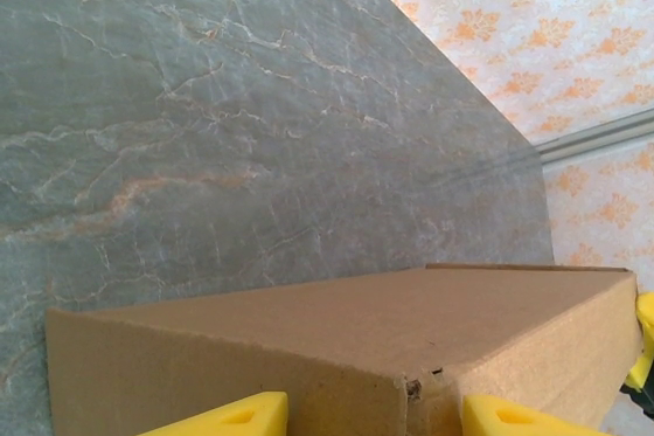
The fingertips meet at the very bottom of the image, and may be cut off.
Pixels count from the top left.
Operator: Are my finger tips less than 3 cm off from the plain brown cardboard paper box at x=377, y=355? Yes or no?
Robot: Yes
